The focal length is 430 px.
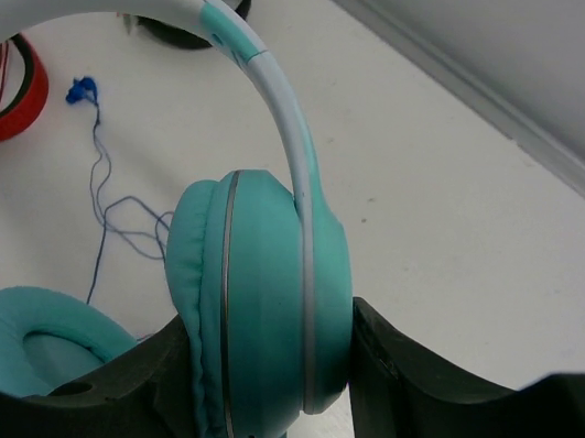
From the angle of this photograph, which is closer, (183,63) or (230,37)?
(230,37)

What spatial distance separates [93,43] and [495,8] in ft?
1.647

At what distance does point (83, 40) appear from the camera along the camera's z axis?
569 millimetres

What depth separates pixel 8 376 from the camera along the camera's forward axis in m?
0.133

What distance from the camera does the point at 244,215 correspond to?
0.389 feet

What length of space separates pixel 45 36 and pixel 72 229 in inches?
11.03

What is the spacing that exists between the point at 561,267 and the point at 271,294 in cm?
47.4

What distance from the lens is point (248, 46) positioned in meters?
0.134

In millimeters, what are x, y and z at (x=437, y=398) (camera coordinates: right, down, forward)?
(20, 25, 60)

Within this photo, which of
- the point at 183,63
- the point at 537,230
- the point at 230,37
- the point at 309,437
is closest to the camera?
the point at 230,37

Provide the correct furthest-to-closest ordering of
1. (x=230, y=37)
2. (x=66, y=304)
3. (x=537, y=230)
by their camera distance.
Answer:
(x=537, y=230), (x=66, y=304), (x=230, y=37)

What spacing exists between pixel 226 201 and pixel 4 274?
1.458 ft

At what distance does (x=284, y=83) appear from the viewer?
5.29 inches

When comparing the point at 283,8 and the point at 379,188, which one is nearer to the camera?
the point at 379,188

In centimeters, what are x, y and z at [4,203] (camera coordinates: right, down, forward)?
(-32.7, -1.8, 48.3)

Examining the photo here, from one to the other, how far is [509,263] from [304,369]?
0.432 meters

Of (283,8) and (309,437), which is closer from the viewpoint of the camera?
(309,437)

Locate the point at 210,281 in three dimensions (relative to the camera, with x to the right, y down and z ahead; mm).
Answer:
(-21, 16, 109)

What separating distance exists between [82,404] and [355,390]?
0.077 m

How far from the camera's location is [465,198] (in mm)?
502

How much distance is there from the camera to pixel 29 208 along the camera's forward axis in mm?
481

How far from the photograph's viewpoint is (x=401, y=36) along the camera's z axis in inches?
23.68

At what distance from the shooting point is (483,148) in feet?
1.731
